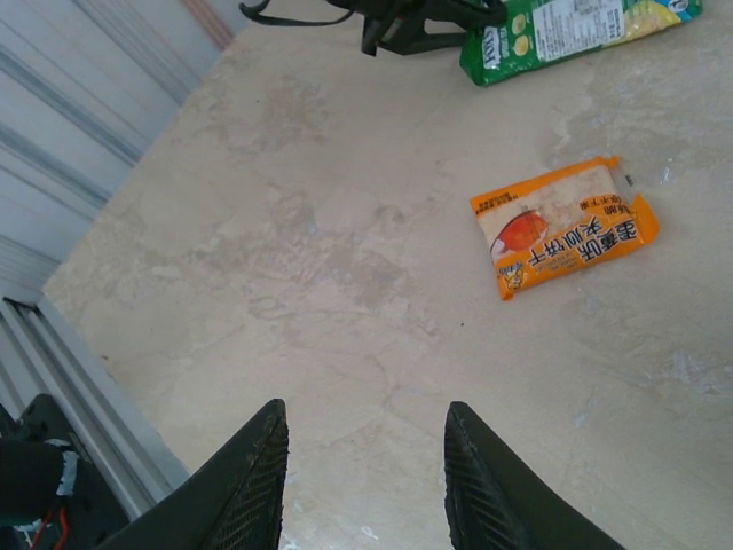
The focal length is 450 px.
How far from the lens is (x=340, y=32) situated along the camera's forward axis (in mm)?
509

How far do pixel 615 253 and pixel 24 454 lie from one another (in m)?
0.45

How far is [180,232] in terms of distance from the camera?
1.569 ft

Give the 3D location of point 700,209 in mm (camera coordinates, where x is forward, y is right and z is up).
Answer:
(260, 196, 37)

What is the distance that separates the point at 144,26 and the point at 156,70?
54 mm

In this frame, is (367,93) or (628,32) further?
(367,93)

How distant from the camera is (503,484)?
0.217ft

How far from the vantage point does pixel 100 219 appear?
0.57 meters

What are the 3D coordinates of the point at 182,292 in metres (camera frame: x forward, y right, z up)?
(0.433, -0.174, -0.020)

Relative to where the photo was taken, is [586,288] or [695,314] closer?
[695,314]

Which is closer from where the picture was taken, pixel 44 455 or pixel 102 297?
pixel 44 455

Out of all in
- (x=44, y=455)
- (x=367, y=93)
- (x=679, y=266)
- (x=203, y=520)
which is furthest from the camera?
(x=367, y=93)

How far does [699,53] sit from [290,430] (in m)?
0.38

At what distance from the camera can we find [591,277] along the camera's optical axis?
27.1 cm

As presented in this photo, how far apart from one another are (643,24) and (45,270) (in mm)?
723

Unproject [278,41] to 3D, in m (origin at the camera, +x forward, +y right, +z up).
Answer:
(0.563, -0.107, 0.289)

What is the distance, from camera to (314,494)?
28.9 centimetres

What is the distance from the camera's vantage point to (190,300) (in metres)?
0.42

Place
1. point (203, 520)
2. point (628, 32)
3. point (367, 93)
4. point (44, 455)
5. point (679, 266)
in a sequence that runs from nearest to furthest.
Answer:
1. point (203, 520)
2. point (679, 266)
3. point (628, 32)
4. point (44, 455)
5. point (367, 93)

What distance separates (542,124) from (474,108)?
61mm

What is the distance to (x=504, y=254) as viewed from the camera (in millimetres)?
288

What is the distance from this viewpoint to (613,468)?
0.23 meters

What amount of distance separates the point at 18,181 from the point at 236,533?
0.66m
